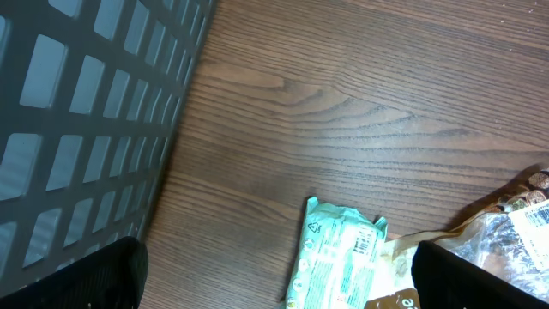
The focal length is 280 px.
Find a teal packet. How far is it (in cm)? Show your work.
Location: (341, 240)
Edge pixels: (298, 252), (374, 271)
Apparent size = √((374 − 298)² + (271 − 252)²) = 78 px
Real size ≈ 7.1 cm
Depth = focal length × real size ÷ apparent size = 280 × 7.1 ÷ 78 = 25.5 cm
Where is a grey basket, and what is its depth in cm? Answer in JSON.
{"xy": [99, 56], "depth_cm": 13.0}
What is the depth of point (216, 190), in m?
0.29
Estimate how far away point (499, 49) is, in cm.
26.6
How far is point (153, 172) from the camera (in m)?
0.25
